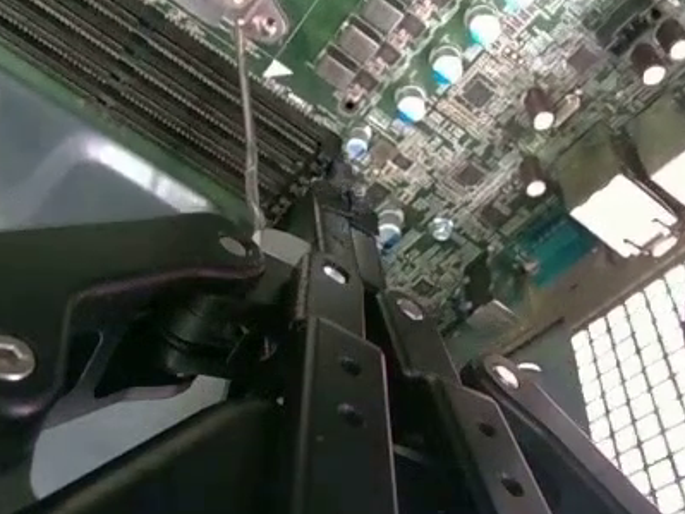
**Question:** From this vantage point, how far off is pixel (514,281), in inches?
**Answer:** approximately 8.9 inches

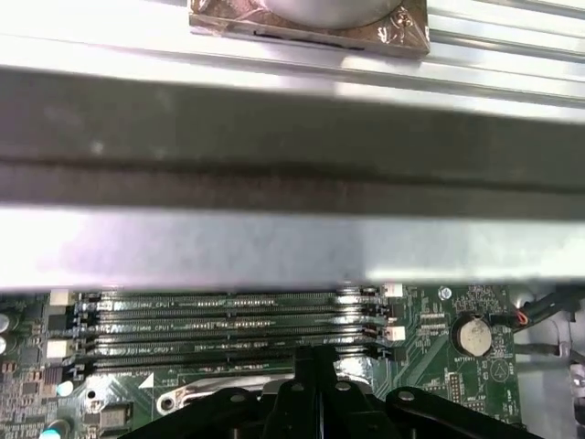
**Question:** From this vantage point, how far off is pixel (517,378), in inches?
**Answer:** approximately 8.1 inches

